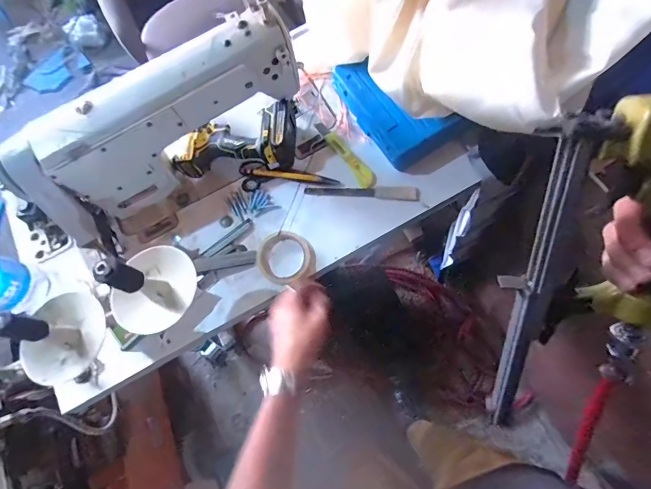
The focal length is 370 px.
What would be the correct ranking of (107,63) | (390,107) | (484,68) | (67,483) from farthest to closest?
1. (107,63)
2. (67,483)
3. (390,107)
4. (484,68)

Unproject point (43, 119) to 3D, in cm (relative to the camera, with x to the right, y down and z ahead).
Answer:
(-41.8, -18.4, 54.6)

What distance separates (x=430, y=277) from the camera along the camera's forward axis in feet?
4.497

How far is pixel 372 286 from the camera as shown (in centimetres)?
136.5

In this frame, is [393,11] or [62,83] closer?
[393,11]

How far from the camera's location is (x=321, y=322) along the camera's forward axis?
0.460m

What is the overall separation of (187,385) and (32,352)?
0.951 meters

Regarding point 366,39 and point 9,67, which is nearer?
point 366,39

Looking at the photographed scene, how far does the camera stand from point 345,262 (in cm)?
138.8

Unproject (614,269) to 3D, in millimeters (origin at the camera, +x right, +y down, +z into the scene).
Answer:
(217, 18, 277)

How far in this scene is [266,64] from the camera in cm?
58.7

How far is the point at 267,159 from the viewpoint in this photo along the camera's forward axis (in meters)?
0.680

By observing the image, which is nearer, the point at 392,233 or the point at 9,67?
the point at 392,233

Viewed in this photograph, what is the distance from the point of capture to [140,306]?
511 millimetres

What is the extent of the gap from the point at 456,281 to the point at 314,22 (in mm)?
829

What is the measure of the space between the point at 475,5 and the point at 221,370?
1299mm

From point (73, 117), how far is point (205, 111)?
18.7cm

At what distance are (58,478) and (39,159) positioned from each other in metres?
0.764

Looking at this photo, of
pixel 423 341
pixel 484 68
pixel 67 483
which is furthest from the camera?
pixel 423 341

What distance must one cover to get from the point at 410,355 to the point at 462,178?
0.786 meters

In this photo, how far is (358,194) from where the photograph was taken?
68.8cm

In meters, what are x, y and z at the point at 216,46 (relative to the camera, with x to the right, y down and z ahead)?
(-0.164, -0.297, 0.555)

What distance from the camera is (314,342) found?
0.442 m
